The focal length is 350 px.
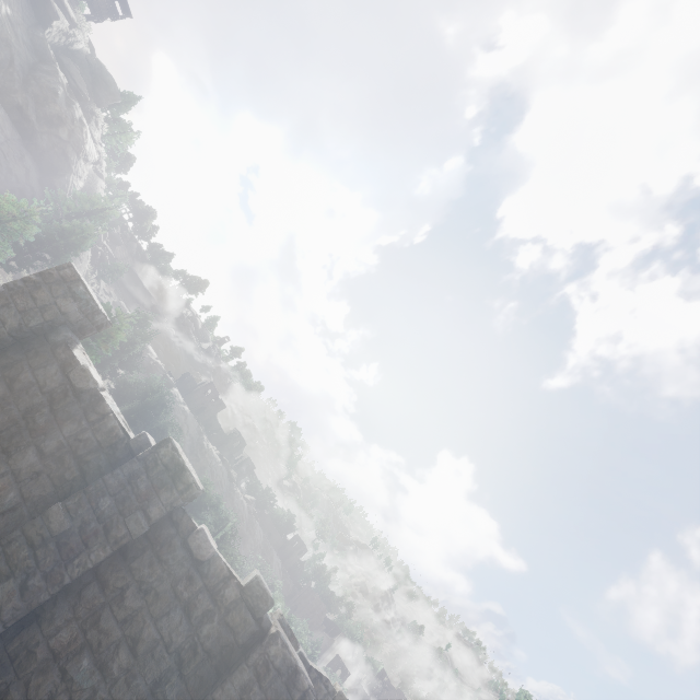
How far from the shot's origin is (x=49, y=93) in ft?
145

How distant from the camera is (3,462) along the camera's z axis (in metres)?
6.77

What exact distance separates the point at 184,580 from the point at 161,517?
1.27m

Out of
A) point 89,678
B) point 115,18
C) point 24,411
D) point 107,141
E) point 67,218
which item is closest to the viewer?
point 89,678

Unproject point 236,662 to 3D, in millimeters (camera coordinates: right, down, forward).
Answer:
(-2088, 5761, 6457)

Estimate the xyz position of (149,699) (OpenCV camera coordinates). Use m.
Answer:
(-3.44, 5.99, 6.00)

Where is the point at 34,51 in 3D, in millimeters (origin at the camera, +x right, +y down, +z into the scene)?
(-41472, -39172, 46000)

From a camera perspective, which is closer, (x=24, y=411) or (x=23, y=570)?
(x=23, y=570)

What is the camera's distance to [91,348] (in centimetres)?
3019

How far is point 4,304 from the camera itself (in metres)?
7.58

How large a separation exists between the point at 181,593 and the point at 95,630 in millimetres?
1386

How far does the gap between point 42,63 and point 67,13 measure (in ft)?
34.4

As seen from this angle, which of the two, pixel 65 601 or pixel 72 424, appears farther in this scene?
pixel 72 424

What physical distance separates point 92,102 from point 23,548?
8094 centimetres

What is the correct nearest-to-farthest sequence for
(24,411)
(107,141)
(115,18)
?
(24,411)
(115,18)
(107,141)

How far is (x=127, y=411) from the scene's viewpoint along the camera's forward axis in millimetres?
40250

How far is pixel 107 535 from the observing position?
6418 millimetres

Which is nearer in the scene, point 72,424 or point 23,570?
point 23,570

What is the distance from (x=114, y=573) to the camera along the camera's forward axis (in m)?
6.53

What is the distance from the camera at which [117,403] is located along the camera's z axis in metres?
42.4

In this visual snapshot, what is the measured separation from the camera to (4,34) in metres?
40.8

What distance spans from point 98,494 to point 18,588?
1.66 metres

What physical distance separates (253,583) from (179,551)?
1584 mm
